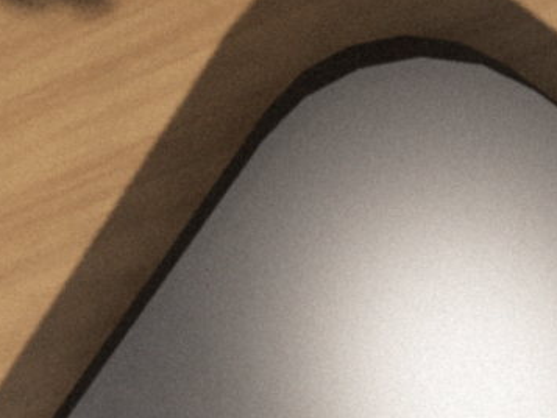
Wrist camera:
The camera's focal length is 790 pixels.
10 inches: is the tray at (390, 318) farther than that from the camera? No.
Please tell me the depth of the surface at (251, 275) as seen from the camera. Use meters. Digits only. 0.147
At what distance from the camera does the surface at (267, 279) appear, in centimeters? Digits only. 14.7
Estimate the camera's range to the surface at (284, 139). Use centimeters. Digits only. 12.2
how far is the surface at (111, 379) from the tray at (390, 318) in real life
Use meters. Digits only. 0.053
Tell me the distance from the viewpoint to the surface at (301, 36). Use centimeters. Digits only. 13.3
